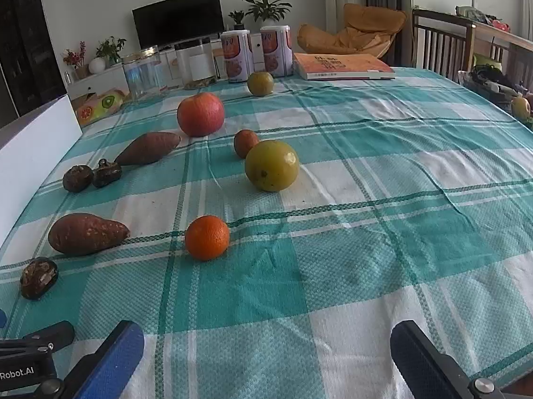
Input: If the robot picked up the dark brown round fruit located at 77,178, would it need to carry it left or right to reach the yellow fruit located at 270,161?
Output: right
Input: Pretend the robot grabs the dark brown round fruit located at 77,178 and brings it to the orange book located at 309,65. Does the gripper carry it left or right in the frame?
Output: right
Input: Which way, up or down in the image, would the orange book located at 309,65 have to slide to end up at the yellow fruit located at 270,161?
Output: down
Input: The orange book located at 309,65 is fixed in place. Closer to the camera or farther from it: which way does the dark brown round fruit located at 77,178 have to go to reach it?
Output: farther
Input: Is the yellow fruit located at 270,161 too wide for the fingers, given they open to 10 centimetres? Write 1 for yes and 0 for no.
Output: 0
